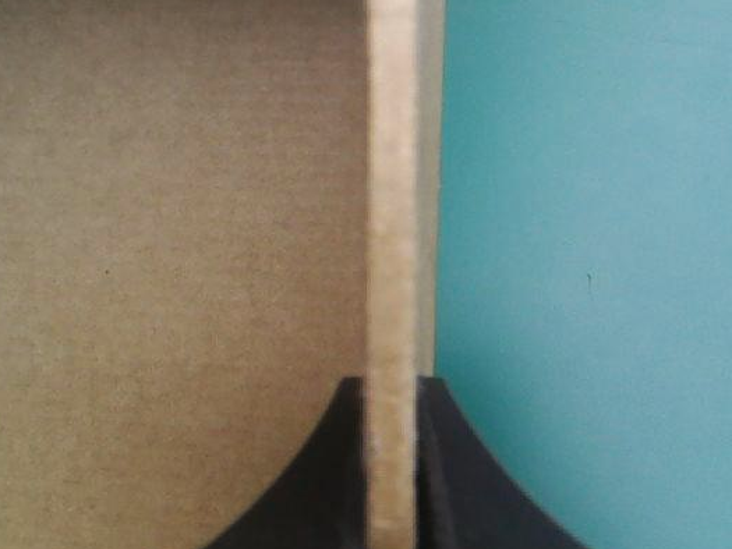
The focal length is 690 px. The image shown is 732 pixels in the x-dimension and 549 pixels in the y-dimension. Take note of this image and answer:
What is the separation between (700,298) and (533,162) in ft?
0.40

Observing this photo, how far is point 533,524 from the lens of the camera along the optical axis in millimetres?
76

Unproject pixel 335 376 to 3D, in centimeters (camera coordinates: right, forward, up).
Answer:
(-0.8, 17.9, -2.6)

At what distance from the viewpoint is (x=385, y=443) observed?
82mm

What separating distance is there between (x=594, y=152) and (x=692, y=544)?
0.22 m

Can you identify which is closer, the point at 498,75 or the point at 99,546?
the point at 99,546

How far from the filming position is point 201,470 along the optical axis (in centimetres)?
18.8

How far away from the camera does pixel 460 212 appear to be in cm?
41.9

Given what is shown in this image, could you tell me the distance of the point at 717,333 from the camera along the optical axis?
36.3cm

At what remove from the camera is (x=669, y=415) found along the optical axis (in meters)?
0.36

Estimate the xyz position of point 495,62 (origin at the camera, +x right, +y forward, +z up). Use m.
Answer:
(0.085, 0.447, 0.140)

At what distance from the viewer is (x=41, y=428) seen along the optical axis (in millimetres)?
193

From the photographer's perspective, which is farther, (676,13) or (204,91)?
(676,13)

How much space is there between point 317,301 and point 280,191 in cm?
2.9

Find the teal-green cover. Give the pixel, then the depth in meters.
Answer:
(637, 223), 0.391 meters

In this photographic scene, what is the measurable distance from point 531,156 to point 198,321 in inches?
11.50

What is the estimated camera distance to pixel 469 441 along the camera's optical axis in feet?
0.32

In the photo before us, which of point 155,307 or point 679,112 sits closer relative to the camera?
point 155,307
